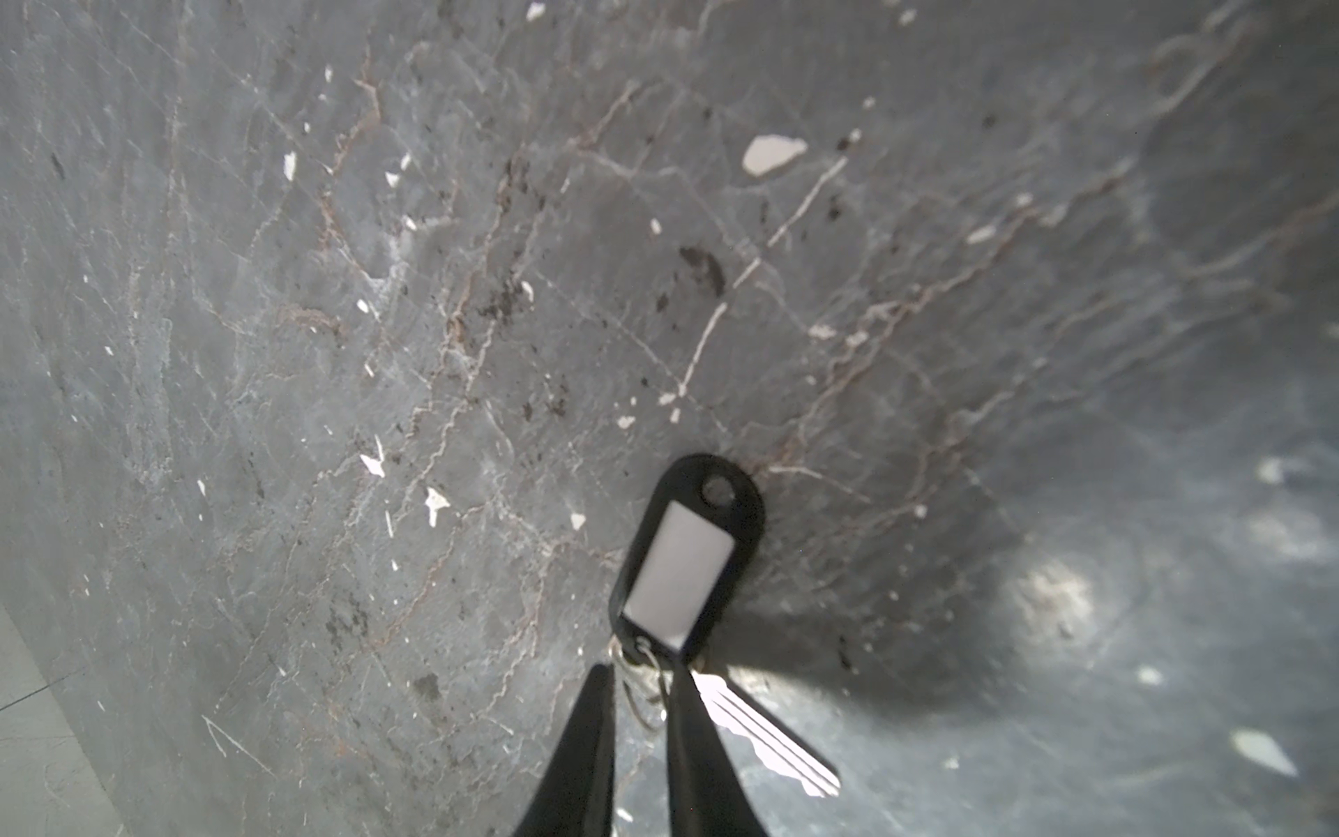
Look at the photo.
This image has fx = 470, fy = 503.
What's the camera depth reading for the key fob, in centimetres? Roughly is fine.
Answer:
9 centimeters
To pick up the key fob, how wide is it across, in centimetres? Roughly is fine.
Answer:
2 centimeters
Estimate the actual length of the key fob. I need it in centimetres. Roughly is fine.
Answer:
5 centimeters
